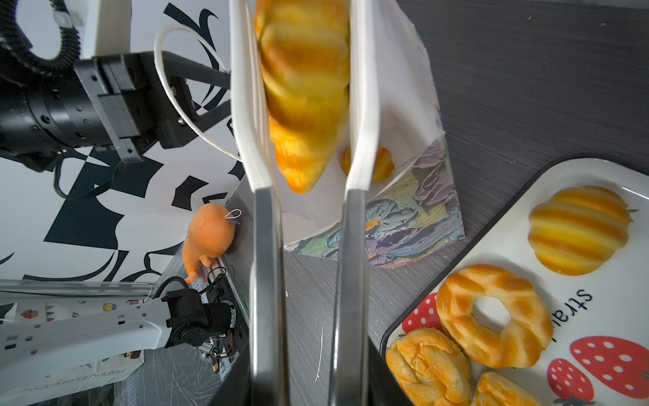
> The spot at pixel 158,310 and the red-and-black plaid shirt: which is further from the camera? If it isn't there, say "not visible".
not visible
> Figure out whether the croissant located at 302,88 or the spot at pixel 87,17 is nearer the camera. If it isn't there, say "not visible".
The croissant located at 302,88.
